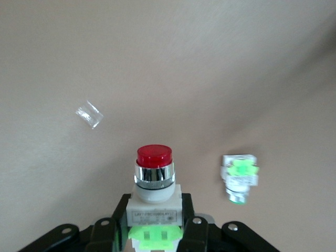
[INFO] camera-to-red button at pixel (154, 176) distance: 12.7 centimetres.
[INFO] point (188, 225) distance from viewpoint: 11.1 centimetres.
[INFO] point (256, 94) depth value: 25.1 centimetres.
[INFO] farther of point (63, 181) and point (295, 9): Point (63, 181).
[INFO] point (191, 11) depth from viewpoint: 22.7 centimetres.
